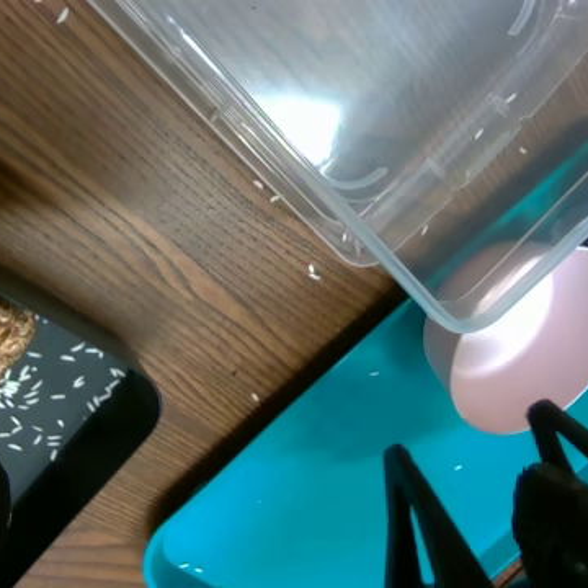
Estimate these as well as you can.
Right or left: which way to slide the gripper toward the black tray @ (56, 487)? Left.
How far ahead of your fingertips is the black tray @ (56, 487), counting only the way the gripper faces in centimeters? 13.2 cm.
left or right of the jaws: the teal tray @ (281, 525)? Right.
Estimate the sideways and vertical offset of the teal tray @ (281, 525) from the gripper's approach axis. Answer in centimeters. Right by 1.3 cm, down by 22.6 cm.
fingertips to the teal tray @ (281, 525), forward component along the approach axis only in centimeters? 18.4 cm.
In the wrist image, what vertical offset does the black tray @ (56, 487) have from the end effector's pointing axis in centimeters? Down by 13.8 cm.
